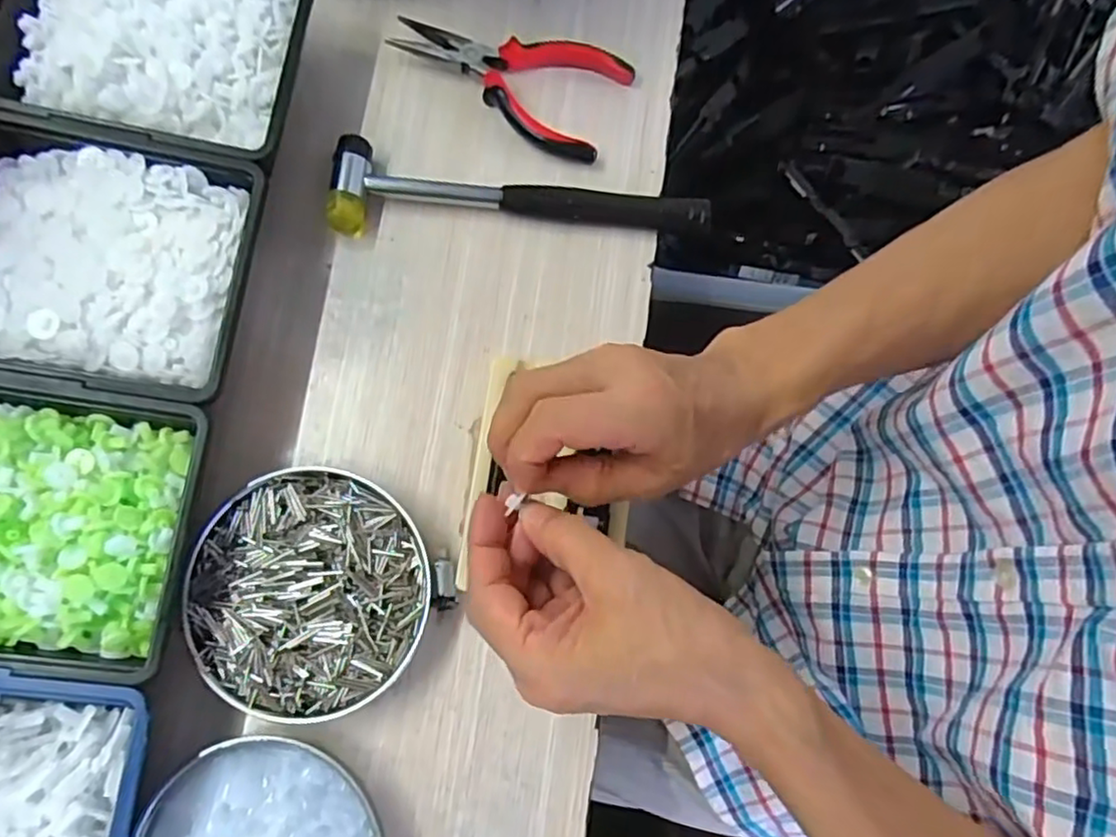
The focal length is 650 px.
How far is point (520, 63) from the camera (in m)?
0.424
